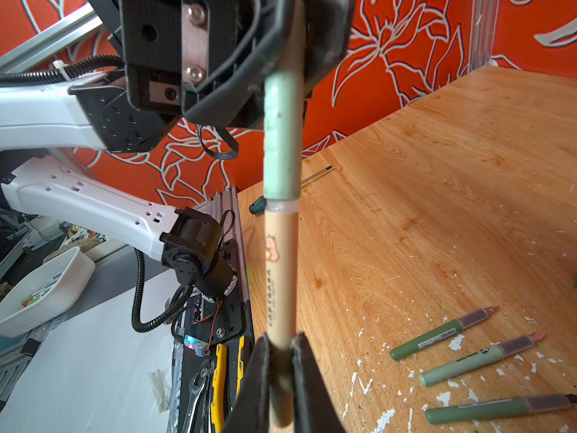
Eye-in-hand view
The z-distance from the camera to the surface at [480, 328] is 27.0 centimeters.
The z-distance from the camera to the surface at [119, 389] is 38.2 centimeters.
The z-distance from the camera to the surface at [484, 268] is 30.8 centimeters.
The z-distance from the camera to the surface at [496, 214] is 34.9 centimeters.
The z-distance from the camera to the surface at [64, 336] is 52.1 centimeters.
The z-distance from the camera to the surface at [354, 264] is 38.0 centimeters.
